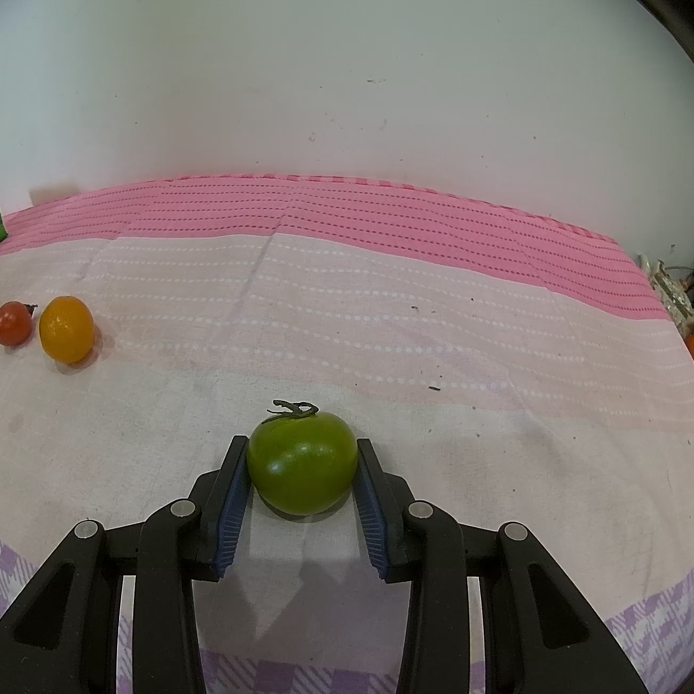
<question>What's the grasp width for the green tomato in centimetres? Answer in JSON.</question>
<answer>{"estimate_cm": 3.6}</answer>
